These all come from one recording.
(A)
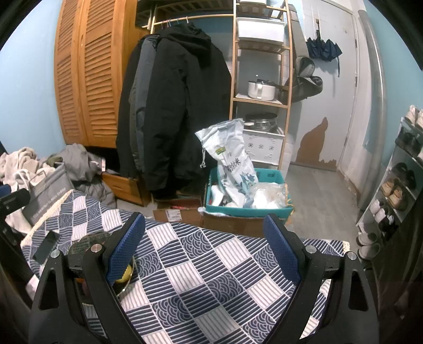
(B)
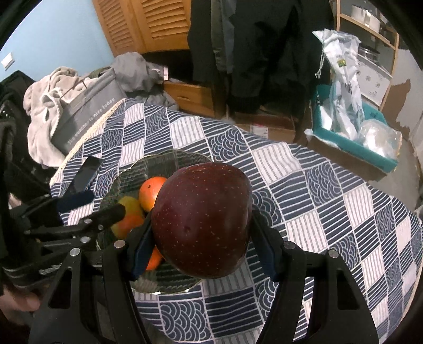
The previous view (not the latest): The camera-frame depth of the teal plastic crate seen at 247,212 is 587 millimetres.
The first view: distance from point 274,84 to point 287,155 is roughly 583 millimetres
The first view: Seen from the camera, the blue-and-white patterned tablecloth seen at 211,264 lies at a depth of 383 millimetres.
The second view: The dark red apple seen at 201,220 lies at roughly 78 millimetres from the camera.
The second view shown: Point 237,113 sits 763 millimetres from the camera.
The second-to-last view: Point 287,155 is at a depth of 1109 millimetres.
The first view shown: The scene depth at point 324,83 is 1087 millimetres.
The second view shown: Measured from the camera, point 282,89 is 493 millimetres away.
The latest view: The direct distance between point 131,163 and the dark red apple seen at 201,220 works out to 326 millimetres.
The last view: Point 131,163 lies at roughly 354 millimetres from the camera.
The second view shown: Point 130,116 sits 443 millimetres from the camera.
